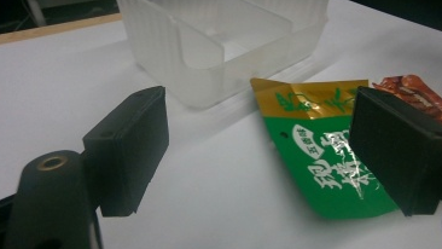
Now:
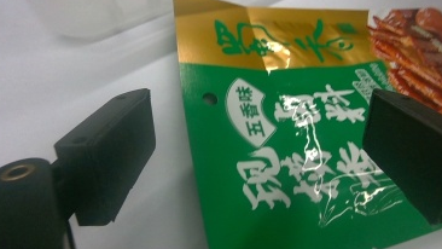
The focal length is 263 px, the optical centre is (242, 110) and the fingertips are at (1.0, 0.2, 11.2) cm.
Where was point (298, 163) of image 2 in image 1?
[341, 167]
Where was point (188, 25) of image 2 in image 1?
[263, 96]
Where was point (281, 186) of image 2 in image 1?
[334, 179]
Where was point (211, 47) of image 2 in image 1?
[277, 107]
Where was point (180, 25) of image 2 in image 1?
[258, 96]
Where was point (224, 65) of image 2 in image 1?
[286, 117]
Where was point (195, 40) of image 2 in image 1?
[268, 104]
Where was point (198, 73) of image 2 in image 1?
[274, 121]
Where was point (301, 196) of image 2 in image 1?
[347, 184]
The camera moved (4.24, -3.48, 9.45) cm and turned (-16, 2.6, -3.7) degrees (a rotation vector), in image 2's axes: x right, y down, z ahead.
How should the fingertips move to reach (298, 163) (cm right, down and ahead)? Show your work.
In image 1: (341, 167)
Lens distortion: small
Corrected for the turn = (341, 167) rotated by (16, -2.6, 3.7) degrees = (324, 98)
Shift in y = 98 − 163 = -65 px
Pixels from centre = 98 − 110 = -12 px
Depth = (focal length × move down − pixels from centre × move ahead) ÷ shift = (263 × (-3.48) − (-12) × 9.45) ÷ (-65) = (-915.24 − (-113.4)) ÷ (-65) = -801.84 ÷ (-65) = 12.3 cm
Right of the camera = (x − centre x) × depth ÷ focal length = (298 − 242) × 12.3 ÷ 263 = 2.6 cm
Down from the camera = (y − centre y) × depth ÷ focal length = (163 − 110) × 12.3 ÷ 263 = 2.5 cm
From the fingertips = (right, down, depth) − fingertips = (2.6, 2.5, 12.3) − (1.0, 0.2, 11.2) = (1.6, 2.3, 1.1) cm
Between the fingers? no
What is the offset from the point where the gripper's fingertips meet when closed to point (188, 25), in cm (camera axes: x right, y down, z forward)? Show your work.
In image 1: (263, 96)
Lens distortion: small
Corrected for the turn = (263, 96) rotated by (16, -2.6, 3.7) degrees = (255, 20)
Shift in x = 255 − 188 = 67 px
Pixels from centre = 255 − 242 = 13 px
Depth = (focal length × move right − pixels from centre × move ahead) ÷ shift = (263 × 4.24 − 13 × 9.45) ÷ 67 = (1115.12 − 122.85) ÷ 67 = 992.27 ÷ 67 = 14.8 cm
Right of the camera = (x − centre x) × depth ÷ focal length = (188 − 242) × 14.8 ÷ 263 = -3.0 cm
Down from the camera = (y − centre y) × depth ÷ focal length = (25 − 110) × 14.8 ÷ 263 = -4.8 cm
From the fingertips = (right, down, depth) − fingertips = (-3.0, -4.8, 14.8) − (1.0, 0.2, 11.2) = (-4.0, -5.0, 3.6) cm
Between the fingers? no
